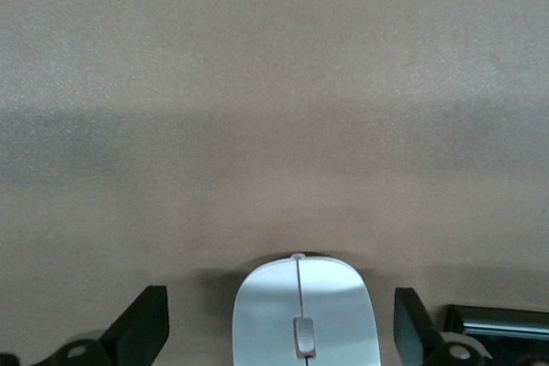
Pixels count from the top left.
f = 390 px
Estimate the left/right move needed to align the gripper with the white mouse at pixel x=302, y=334. Use mm.
9mm right.
